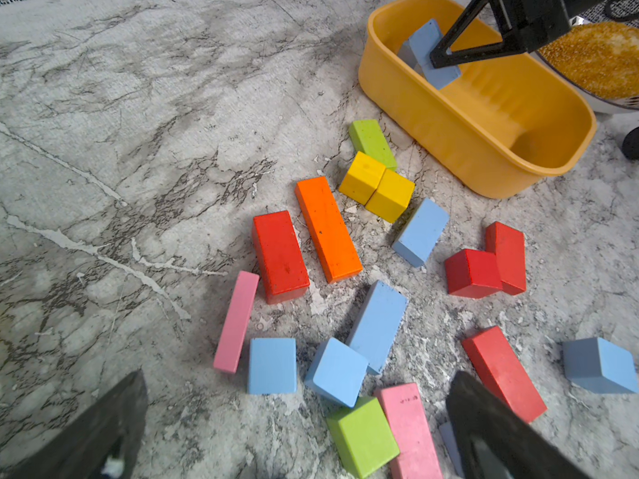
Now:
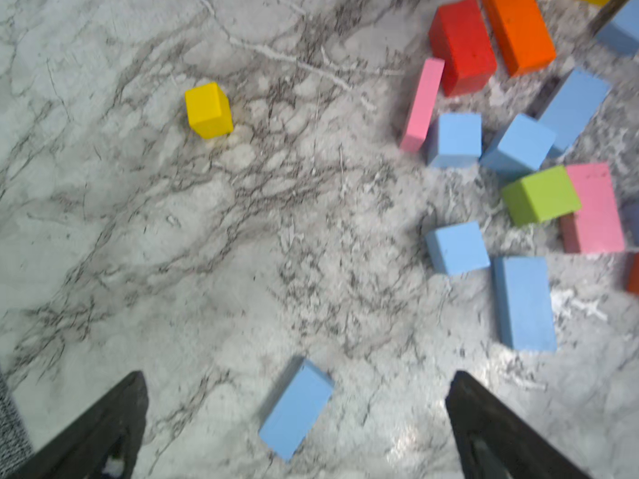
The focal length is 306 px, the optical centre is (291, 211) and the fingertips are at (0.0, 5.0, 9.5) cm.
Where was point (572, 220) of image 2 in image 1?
[396, 461]
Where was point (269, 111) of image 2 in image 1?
[44, 320]
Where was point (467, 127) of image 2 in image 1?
[280, 354]
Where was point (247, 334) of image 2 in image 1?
out of view
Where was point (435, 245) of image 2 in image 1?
out of view
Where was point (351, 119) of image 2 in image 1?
[158, 331]
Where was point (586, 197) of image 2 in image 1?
[403, 429]
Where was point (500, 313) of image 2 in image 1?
out of view
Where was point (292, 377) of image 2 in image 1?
out of view
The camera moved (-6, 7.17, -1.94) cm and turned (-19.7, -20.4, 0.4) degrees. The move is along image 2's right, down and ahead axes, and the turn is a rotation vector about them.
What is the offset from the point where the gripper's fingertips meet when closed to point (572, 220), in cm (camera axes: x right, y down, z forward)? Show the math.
In image 1: (396, 461)
Lens distortion: small, but non-square pixels can throw off triangulation
Depth ≈ 21.3 cm
Right of the camera = (x − centre x) × depth ÷ focal length = (572 − 291) × 21.3 ÷ 306 = 19.6 cm
Down from the camera = (y − centre y) × depth ÷ focal length = (220 − 211) × 21.3 ÷ 306 = 0.6 cm
Offset = (right, down, depth) − fingertips = (19.6, 0.6, 21.3) − (0.0, 5.0, 9.5) = (19.6, -4.4, 11.8) cm
Between the fingers? no
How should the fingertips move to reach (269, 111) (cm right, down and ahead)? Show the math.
In image 1: (44, 320)
Lens distortion: small, but non-square pixels can throw off triangulation
Depth ≈ 27.2 cm
Right of the camera ≈ -1.9 cm
Down from the camera ≈ -8.4 cm
Offset = (right, down, depth) − fingertips = (-1.9, -8.4, 27.2) − (0.0, 5.0, 9.5) = (-1.9, -13.4, 17.7) cm
Between the fingers? no
